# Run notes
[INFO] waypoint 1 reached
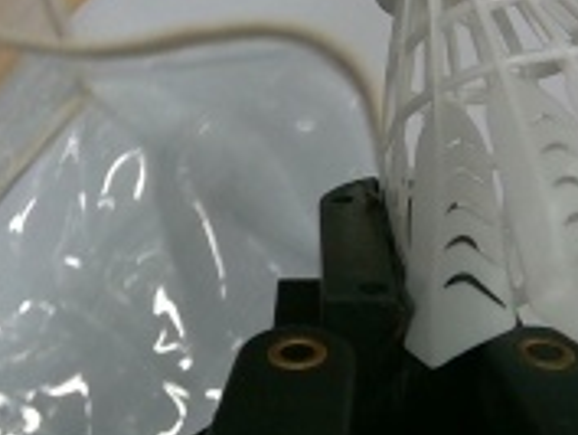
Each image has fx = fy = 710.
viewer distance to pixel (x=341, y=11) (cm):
43.4
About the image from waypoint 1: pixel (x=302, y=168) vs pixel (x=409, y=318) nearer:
pixel (x=409, y=318)
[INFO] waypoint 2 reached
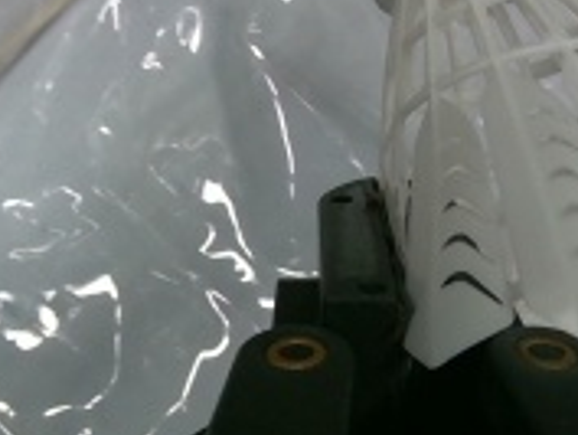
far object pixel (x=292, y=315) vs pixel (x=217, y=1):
pixel (x=217, y=1)
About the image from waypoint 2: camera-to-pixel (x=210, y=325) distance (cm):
28.9
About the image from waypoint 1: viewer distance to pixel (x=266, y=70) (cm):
42.3
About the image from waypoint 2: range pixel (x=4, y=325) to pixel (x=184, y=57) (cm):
13.8
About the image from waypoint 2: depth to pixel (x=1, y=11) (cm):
33.4
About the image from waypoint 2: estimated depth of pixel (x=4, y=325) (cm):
29.7
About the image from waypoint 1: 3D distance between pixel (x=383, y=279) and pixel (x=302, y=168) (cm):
31.6
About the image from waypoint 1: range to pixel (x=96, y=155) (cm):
41.0
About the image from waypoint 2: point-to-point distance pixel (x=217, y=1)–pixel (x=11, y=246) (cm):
14.1
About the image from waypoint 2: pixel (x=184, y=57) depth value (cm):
31.9
